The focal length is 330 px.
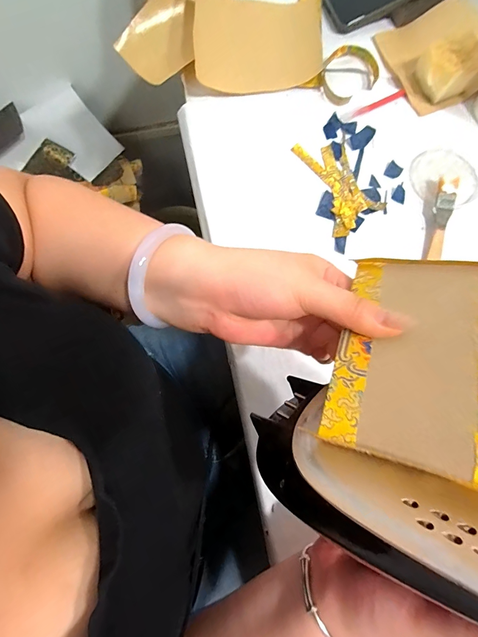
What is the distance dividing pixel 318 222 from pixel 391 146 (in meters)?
0.146

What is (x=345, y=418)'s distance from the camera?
188mm

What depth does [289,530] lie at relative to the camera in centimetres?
33.7

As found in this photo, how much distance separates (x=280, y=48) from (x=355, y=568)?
23.40 inches

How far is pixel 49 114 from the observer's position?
661 millimetres

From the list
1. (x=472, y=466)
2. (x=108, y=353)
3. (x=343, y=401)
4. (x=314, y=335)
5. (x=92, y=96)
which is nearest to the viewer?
(x=472, y=466)

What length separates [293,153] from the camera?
1.409 feet

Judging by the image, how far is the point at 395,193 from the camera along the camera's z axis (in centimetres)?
41.9

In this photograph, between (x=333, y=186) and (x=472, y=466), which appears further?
(x=333, y=186)

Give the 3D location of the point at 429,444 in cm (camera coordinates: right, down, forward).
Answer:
(9.6, 6.3, 16.6)

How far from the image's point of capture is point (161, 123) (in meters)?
0.785

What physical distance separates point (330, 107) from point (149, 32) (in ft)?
0.871

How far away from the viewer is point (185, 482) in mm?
324

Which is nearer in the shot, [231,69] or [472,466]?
[472,466]

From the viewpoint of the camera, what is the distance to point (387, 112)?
0.442m

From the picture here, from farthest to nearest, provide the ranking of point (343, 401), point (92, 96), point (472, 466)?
point (92, 96), point (343, 401), point (472, 466)

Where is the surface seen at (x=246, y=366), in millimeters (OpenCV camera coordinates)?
(9, 54, 375)

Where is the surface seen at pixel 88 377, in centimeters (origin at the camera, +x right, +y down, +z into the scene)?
(-12.9, 5.0, 28.2)

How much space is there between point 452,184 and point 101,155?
0.691 m

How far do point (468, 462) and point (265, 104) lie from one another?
18.10 inches

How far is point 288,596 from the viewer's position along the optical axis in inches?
10.45

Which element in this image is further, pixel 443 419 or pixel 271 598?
pixel 271 598

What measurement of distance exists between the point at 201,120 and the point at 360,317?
1.268ft
